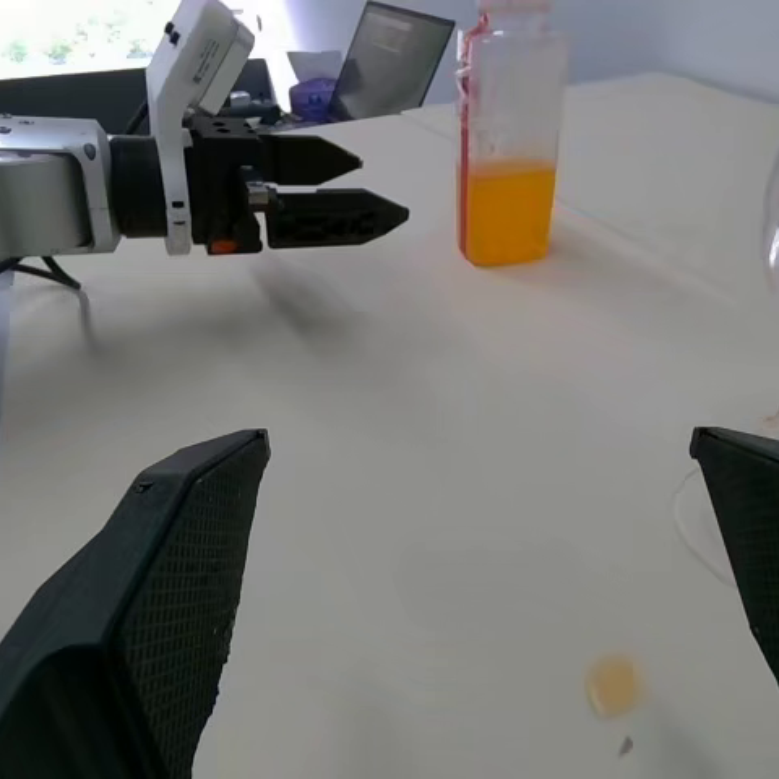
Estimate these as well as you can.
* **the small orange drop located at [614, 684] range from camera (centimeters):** 18.9
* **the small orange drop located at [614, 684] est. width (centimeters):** 1.6
